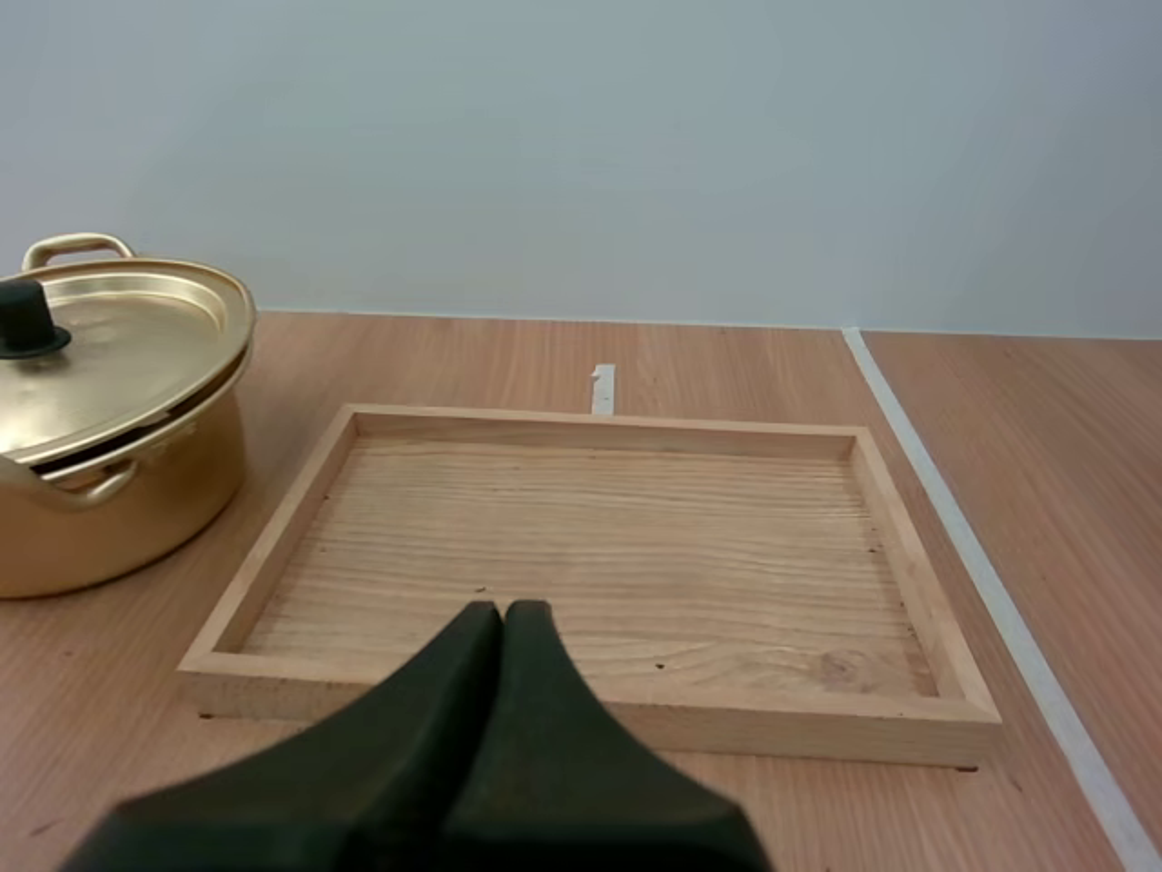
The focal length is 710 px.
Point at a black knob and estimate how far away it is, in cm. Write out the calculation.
Position in the image: (29, 335)
Endpoints: (35, 280), (35, 355)
Apparent span = 355 - 280 = 75 px
Physical span ~ 3.0 cm
Distance = focal length * physical span / apparent span = 710 * 3.0 / 75 = 28.4 cm
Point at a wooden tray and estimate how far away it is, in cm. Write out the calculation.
Position in the image: (739, 585)
Endpoints: (246, 558), (944, 599)
Apparent span = sqrt((944 - 246)**2 + (599 - 558)**2) = 699 px
Physical span ~ 25.9 cm
Distance = focal length * physical span / apparent span = 710 * 25.9 / 699 = 26.3 cm
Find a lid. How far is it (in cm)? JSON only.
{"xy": [122, 336], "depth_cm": 30.1}
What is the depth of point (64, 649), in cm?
26.2
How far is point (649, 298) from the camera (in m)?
0.474
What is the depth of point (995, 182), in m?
0.420
